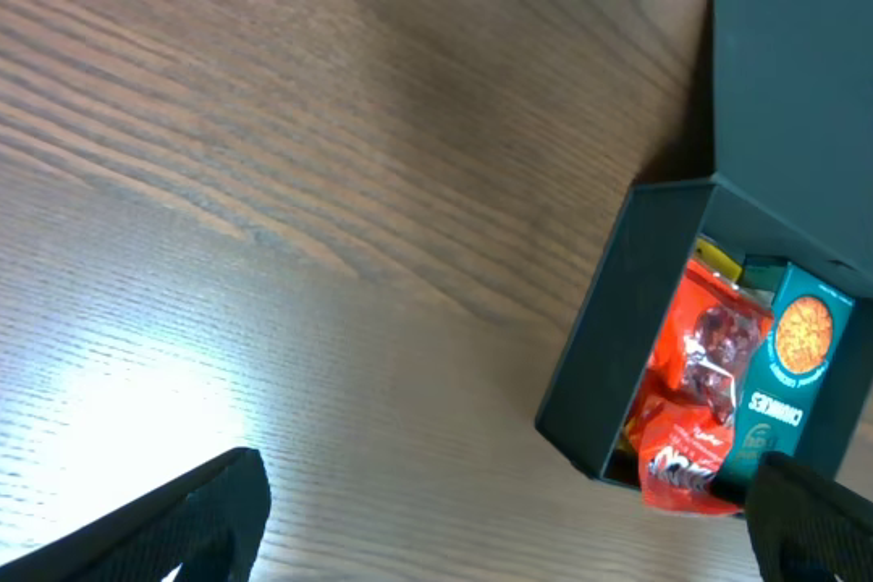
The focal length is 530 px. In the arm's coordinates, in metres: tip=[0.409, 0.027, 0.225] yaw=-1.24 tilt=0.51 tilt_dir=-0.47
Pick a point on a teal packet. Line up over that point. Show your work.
Teal packet: at (792, 358)
Going straight down, the gripper lands at: (354, 306)
Offset right in the picture ≈ 0.301 m
Offset up in the picture ≈ -0.043 m
Picture right, in the arm's axes = (cos(yaw), sin(yaw)) = (cos(-1.24), sin(-1.24)) = (0.325, -0.946)
Picture up, in the arm's axes = (-sin(yaw), cos(yaw)) = (0.946, 0.325)
Move = offset right * picture right + offset up * picture up = 0.301 * (0.325, -0.946) + (-0.043) * (0.946, 0.325) = (0.057, -0.299) m
Goal = tip + move = (0.409, 0.027) + (0.057, -0.299) = (0.466, -0.272) m
Length of the move = sqrt(0.057^2 + (-0.299)^2) = 0.304 m
Lined up before moving (within 0.02 m)? 0.304 >= 0.02, so no
